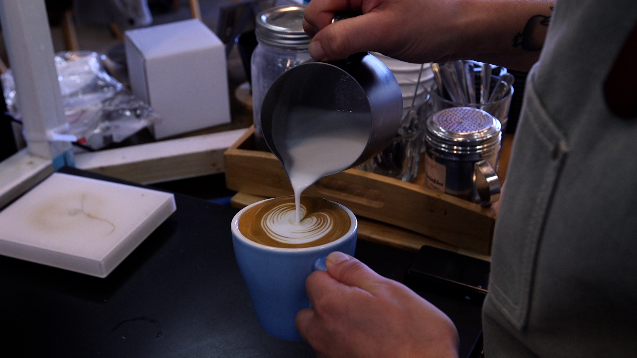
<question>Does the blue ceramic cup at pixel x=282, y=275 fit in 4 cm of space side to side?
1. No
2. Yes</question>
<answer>1</answer>
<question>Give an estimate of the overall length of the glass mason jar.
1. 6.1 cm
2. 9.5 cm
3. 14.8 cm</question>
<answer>3</answer>
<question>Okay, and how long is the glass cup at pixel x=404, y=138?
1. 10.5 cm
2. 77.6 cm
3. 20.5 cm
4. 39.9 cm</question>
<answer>1</answer>
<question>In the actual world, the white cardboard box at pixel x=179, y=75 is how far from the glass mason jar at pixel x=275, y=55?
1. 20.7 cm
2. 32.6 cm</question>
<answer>1</answer>
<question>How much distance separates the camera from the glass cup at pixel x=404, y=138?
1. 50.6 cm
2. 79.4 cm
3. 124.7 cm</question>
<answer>2</answer>
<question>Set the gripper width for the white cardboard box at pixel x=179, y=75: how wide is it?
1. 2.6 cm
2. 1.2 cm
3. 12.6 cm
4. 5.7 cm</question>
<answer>3</answer>
